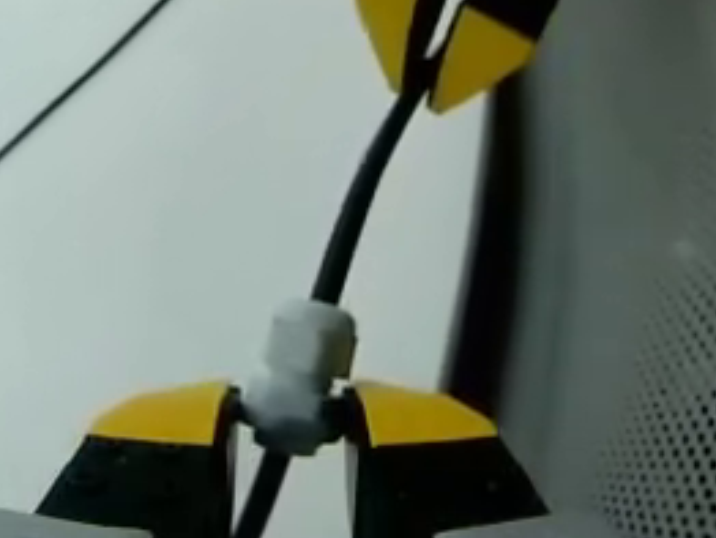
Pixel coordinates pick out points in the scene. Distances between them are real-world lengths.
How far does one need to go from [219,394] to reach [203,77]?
12.32 inches

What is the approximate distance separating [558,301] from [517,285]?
0.020m

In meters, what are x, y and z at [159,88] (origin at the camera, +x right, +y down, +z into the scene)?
(-0.141, -0.125, 0.379)

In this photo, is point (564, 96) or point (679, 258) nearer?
point (679, 258)

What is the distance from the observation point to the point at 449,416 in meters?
0.102

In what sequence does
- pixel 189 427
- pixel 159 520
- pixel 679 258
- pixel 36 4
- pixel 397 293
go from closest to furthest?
pixel 159 520 → pixel 189 427 → pixel 679 258 → pixel 397 293 → pixel 36 4

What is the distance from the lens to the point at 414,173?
0.944 feet

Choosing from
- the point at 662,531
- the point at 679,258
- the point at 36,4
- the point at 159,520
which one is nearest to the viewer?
the point at 159,520

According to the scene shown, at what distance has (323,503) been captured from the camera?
24.4 cm

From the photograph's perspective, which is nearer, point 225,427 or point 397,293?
point 225,427

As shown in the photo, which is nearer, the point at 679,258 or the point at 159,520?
the point at 159,520

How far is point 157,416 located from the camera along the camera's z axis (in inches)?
3.81

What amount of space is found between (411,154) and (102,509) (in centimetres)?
24.7

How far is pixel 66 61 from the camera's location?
441mm

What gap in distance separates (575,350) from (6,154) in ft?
1.468

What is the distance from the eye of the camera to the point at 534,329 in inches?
9.57

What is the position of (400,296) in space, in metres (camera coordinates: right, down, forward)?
(0.020, 0.013, 0.268)

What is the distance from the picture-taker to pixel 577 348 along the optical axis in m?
0.233

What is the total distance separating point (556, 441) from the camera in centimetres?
22.4

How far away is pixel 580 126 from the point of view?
0.265 meters

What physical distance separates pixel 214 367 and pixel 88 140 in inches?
8.44

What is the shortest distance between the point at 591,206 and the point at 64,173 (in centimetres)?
35.1

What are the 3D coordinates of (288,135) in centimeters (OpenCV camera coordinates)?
(-4.0, -7.7, 32.4)
